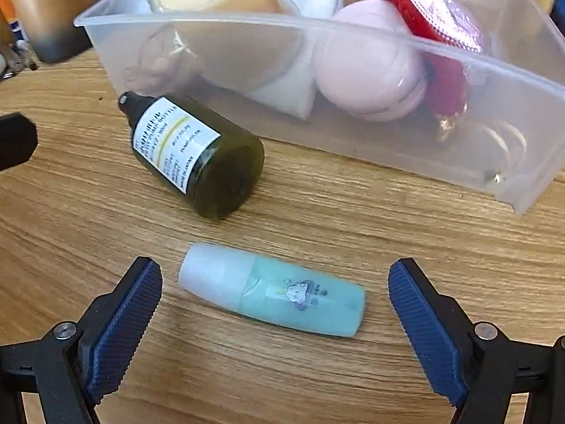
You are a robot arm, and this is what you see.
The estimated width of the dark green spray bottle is 0.036 m.
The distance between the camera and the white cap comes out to 0.121 m.
